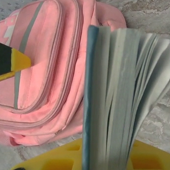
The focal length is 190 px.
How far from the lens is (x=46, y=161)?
73 millimetres

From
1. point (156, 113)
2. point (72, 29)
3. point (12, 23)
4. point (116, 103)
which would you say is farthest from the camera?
point (12, 23)

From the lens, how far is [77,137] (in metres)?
0.373

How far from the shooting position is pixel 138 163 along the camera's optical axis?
73mm

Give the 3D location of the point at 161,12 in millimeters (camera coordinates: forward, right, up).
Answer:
(328, 137, 131)

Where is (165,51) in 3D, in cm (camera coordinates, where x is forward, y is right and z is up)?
(5.6, 2.4, 1.0)

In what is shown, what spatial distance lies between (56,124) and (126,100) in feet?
0.925

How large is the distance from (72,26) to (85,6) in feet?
0.150

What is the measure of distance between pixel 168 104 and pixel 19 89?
24.2 centimetres

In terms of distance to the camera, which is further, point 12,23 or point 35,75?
point 12,23

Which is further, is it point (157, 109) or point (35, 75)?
point (35, 75)

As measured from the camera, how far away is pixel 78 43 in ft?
1.058

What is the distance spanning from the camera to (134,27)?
0.360 metres

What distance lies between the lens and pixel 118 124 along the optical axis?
2.20 inches

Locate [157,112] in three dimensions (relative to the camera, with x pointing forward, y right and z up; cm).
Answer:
(27.8, 10.7, -4.0)

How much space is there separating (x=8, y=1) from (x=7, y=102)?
0.536m

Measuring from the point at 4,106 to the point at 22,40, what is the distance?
0.128m

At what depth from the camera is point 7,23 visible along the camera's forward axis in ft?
1.395

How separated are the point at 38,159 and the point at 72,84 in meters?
0.250

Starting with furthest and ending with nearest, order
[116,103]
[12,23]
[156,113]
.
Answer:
[12,23]
[156,113]
[116,103]

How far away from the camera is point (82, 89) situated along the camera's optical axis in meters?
0.306

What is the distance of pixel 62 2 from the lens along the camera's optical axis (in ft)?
1.163

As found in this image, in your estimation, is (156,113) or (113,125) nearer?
(113,125)
